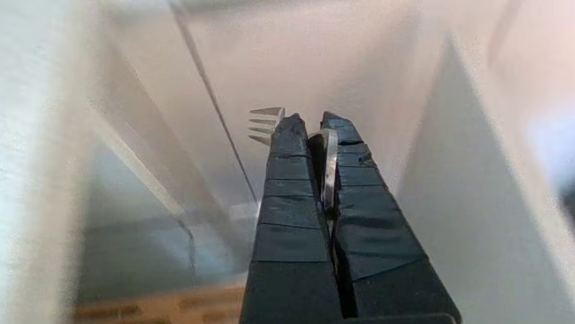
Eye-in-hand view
distance camera to the spot at 497,119 - 10.8 inches
sensor-to-spot at 521,251 distance - 10.1 inches
range to the spot at 469,102 - 11.9 inches
the spot at 569,201 distance from viewpoint - 35.5 inches
camera depth of the spot at 462,112 - 12.6 inches
